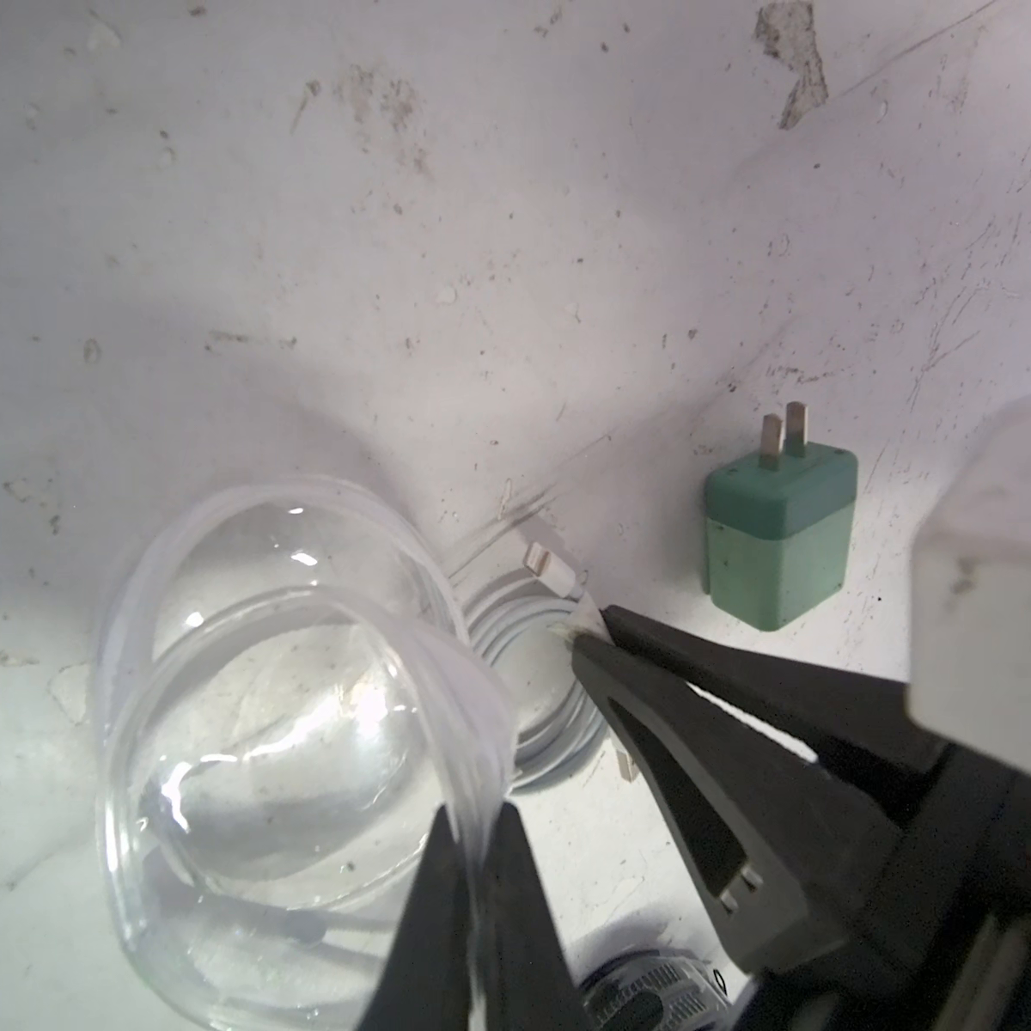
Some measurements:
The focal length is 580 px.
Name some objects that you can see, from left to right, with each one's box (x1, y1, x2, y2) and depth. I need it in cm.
- coiled white cable: [468, 545, 606, 791], 17.8 cm
- green power adapter: [705, 402, 857, 631], 16.4 cm

